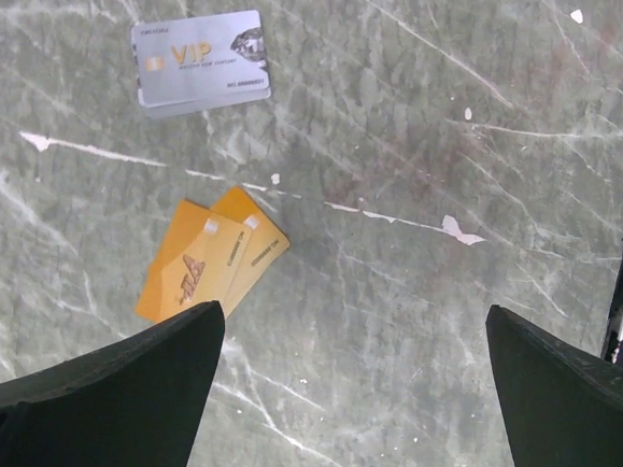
Question: After a 8 centimeters push forward along its pointing axis, is the end effector still shy of the orange-gold card at 207,241? Yes or no?
Answer: Yes.

Question: After a 14 centimeters push forward along its pointing axis, is the end effector still shy of the silvery-white card at 200,54? Yes or no?
Answer: Yes.

Question: How far is the silvery-white card at 200,54 displaced sideways from the gripper fingers? Report lengths in cm. Roughly is fine.
Answer: 11 centimeters left.

